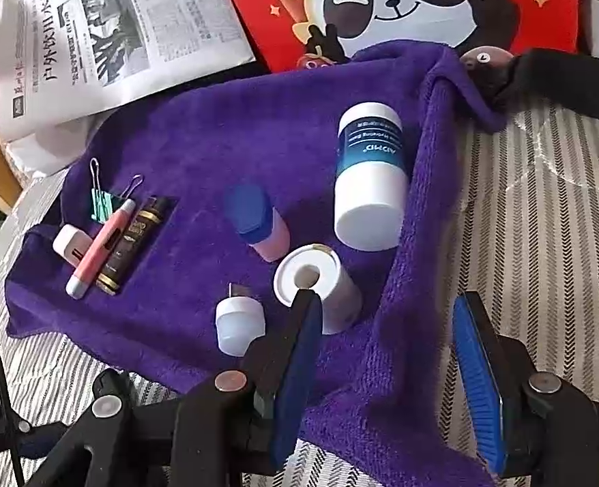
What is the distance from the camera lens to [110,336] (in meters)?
0.197

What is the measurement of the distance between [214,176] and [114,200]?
0.091 m

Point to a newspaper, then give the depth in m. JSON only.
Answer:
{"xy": [106, 5], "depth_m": 0.289}

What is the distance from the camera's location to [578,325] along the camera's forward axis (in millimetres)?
139

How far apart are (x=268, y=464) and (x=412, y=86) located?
21.3 cm

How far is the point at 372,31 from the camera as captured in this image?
0.231 meters

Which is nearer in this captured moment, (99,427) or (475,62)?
(99,427)

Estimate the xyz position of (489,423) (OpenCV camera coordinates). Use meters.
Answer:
(0.035, 0.037, 0.071)

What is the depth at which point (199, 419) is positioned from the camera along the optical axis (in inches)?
2.85

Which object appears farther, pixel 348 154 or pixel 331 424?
pixel 348 154

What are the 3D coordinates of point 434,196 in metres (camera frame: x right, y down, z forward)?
(0.057, -0.020, 0.169)

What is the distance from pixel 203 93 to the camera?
0.314m

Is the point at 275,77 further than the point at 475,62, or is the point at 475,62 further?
the point at 275,77

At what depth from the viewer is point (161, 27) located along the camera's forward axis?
29.1 cm

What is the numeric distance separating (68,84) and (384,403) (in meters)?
0.368

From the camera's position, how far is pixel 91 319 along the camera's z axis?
0.263 metres

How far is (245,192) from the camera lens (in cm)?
21.1

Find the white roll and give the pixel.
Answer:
[321,281]

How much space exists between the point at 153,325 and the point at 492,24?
269 millimetres
